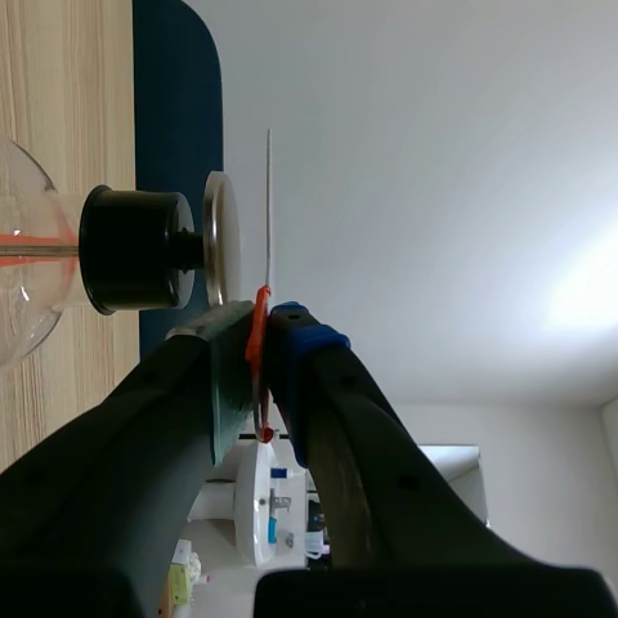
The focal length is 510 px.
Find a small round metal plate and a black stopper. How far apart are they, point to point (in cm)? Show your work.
Small round metal plate: pixel (222, 237), depth ≈ 13.6 cm
Black stopper: pixel (139, 243), depth ≈ 13.9 cm
Gap in the image plane ≈ 2.3 cm
Depth gap = 13.9 - 13.6 = 0.3 cm
Total distance = sqrt(gap in the image plane^2 + depth gap^2) = sqrt(2.3^2 + 0.3^2) = 2.3 cm
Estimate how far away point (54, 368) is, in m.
0.35
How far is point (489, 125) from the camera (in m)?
1.08
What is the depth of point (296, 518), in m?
2.38
